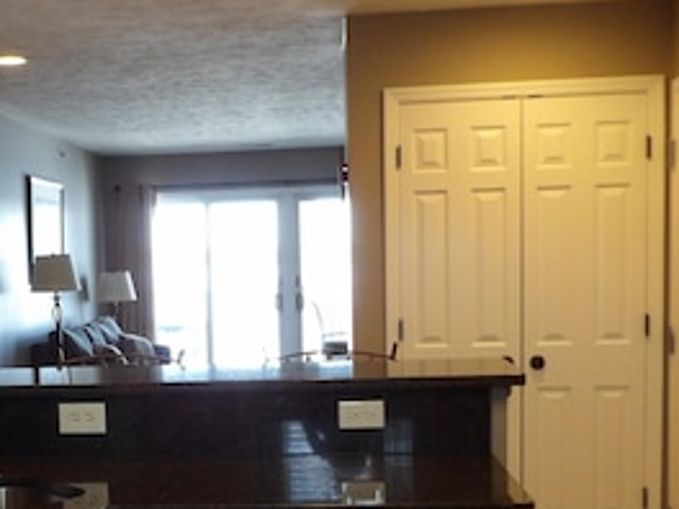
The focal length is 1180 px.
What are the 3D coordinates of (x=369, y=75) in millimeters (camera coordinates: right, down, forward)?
(111, -757, 5253)

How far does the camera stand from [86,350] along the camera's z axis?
8653mm

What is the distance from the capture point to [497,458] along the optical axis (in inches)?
115

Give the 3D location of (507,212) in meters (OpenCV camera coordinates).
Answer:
(0.70, -0.17, 5.25)

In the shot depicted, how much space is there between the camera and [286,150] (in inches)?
434

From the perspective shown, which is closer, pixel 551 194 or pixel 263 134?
pixel 551 194

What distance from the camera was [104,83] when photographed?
22.4 ft

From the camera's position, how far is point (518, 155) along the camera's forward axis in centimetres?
526

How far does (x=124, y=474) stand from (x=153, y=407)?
25cm

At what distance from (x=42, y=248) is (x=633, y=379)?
499 centimetres

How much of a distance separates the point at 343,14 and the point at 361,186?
0.73 m

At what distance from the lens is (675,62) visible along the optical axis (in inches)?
207

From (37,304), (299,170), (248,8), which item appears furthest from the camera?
(299,170)

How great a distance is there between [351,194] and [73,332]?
416 cm

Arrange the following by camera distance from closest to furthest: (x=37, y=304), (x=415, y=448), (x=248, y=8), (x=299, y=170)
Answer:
(x=415, y=448) → (x=248, y=8) → (x=37, y=304) → (x=299, y=170)

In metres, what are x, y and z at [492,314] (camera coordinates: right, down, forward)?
(0.65, 0.27, 5.24)

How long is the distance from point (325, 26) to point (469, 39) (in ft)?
2.18

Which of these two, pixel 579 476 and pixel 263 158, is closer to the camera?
pixel 579 476

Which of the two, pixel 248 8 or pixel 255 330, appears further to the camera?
pixel 255 330

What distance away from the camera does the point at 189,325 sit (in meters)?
11.1

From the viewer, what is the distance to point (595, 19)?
5316 mm

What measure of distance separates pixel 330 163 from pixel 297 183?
352 millimetres

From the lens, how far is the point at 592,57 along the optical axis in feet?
17.4
